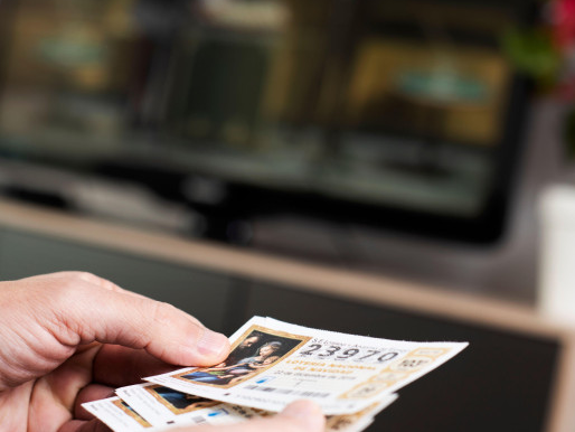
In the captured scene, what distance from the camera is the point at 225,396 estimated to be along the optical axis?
2.03 feet

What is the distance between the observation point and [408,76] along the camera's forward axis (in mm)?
1676

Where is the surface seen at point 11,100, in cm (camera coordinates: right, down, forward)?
(-63, -26, 217)

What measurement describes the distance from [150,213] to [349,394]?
5.50 feet

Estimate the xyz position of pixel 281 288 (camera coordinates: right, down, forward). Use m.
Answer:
(-0.01, 0.10, 1.26)

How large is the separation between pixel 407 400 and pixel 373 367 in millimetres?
434

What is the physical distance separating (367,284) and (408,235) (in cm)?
42

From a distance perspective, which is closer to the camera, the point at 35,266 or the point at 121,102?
the point at 35,266

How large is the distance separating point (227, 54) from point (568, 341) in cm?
103

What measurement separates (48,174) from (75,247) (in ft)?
3.23

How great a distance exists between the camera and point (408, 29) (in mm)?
1682

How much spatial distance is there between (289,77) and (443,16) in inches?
12.3

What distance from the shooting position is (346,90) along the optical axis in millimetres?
1728

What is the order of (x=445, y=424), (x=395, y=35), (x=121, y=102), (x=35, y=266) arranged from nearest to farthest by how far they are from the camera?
1. (x=445, y=424)
2. (x=35, y=266)
3. (x=395, y=35)
4. (x=121, y=102)

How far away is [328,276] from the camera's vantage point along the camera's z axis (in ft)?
4.22

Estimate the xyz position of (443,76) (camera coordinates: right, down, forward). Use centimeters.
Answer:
(27, -24, 164)

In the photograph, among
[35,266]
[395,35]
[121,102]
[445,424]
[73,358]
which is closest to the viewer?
[73,358]

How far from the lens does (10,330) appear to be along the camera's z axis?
687mm

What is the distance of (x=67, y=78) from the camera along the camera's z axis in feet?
6.86

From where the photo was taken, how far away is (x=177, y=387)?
631mm

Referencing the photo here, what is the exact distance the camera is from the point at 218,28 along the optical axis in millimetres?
1902

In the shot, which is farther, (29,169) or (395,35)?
(29,169)

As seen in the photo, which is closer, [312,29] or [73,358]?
[73,358]
